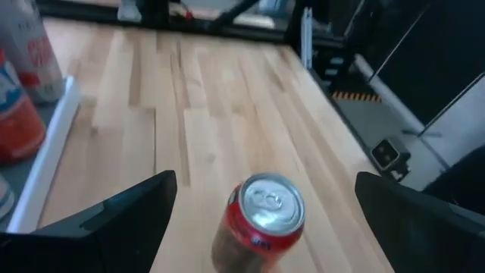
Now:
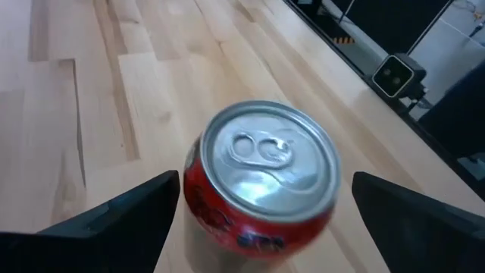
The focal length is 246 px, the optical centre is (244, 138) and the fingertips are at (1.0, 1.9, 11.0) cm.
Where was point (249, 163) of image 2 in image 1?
[260, 205]
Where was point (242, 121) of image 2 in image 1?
[261, 183]
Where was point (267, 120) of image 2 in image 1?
[273, 184]
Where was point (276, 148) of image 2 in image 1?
[274, 200]
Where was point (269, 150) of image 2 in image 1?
[270, 201]
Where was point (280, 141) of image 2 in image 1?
[276, 197]
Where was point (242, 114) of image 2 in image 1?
[262, 180]
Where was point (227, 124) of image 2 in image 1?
[254, 184]
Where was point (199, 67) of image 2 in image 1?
[238, 124]
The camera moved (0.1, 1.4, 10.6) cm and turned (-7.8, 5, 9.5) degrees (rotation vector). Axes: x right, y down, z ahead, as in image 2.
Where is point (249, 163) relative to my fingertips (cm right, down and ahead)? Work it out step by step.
Match in image 1: (260, 205)
Lens distortion: small
With the camera's turn undone = (260, 205) rotated by (7.8, -5, -9.5) degrees = (246, 168)
Shift in y = 168 - 163 = 5 px, too small to triangulate
Depth ≈ 8.7 cm
Right of the camera = (x - centre x) · depth / focal length = (249 - 244) · 8.7 / 246 = 0.2 cm
Down from the camera = (y - centre y) · depth / focal length = (163 - 138) · 8.7 / 246 = 0.9 cm
Offset = (right, down, depth) - fingertips = (0.2, 0.9, 8.7) - (1.0, 1.9, 11.0) = (-0.8, -1.0, -2.3) cm
Between the fingers? maybe
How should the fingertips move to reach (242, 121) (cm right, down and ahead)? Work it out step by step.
Match in image 1: (261, 183)
Lens distortion: small
With the camera's turn undone = (261, 183) rotated by (7.8, -5, -9.5) degrees = (244, 147)
Shift in y = 147 - 121 = 26 px
Pixels from centre = 147 - 138 = 9 px
Depth = (focal length · move down - pixels from centre · move ahead) / shift = (246 · 1.4 - 9 · 10.6) / 26 = (344.4 - 95.4) / 26 = 249 / 26 = 9.6 cm
Right of the camera = (x - centre x) · depth / focal length = (242 - 244) · 9.6 / 246 = -0.1 cm
Down from the camera = (y - centre y) · depth / focal length = (121 - 138) · 9.6 / 246 = -0.7 cm
Offset = (right, down, depth) - fingertips = (-0.1, -0.7, 9.6) - (1.0, 1.9, 11.0) = (-1.1, -2.6, -1.4) cm
Between the fingers? no
